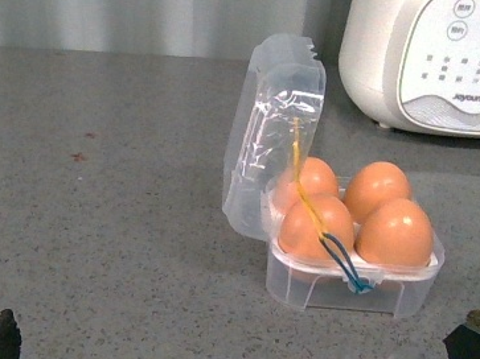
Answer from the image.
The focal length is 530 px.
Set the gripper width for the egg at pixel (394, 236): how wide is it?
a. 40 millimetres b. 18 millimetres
a
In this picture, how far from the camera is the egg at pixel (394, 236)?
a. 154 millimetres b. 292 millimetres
b
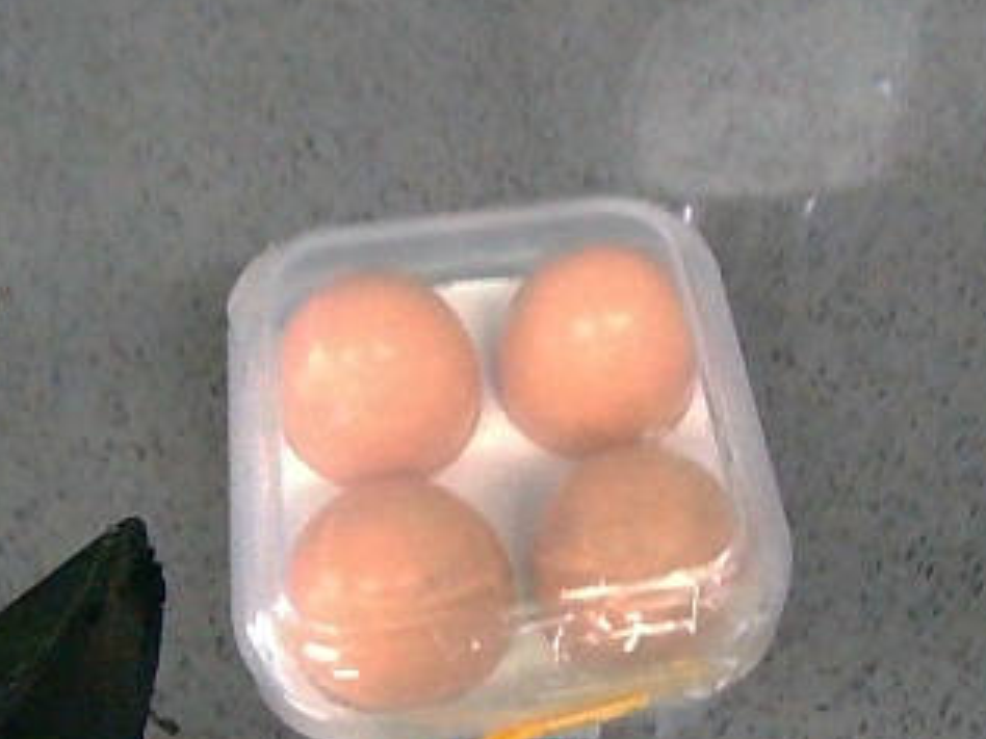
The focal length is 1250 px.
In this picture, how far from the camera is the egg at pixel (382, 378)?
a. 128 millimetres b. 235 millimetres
b
